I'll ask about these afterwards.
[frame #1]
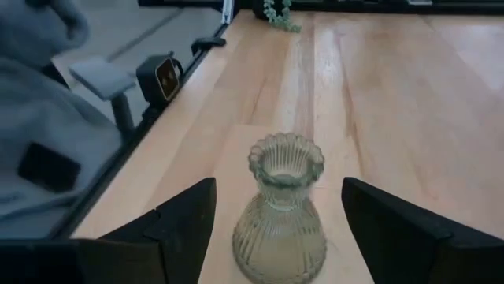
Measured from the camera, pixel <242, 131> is 307 mm away.
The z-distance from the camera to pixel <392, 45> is 495 mm.
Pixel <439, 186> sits 239 mm from the camera.
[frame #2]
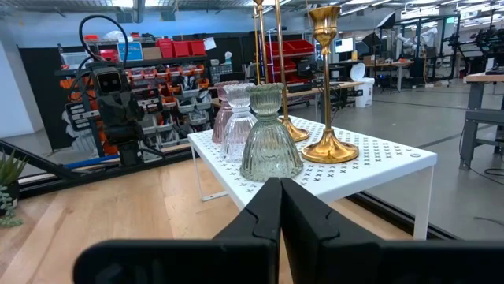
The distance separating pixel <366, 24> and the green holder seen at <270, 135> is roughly 5593 mm.
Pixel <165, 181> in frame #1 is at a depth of 251 mm.
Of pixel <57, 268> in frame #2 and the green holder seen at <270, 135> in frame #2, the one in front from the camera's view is the green holder seen at <270, 135> in frame #2.
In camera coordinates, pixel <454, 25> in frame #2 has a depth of 4848 mm.
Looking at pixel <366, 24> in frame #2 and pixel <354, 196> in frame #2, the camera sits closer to pixel <354, 196> in frame #2.
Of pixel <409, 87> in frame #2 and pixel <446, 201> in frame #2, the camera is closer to pixel <446, 201> in frame #2.
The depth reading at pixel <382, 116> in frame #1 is 323 mm.
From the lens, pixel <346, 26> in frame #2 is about 4852 mm away.
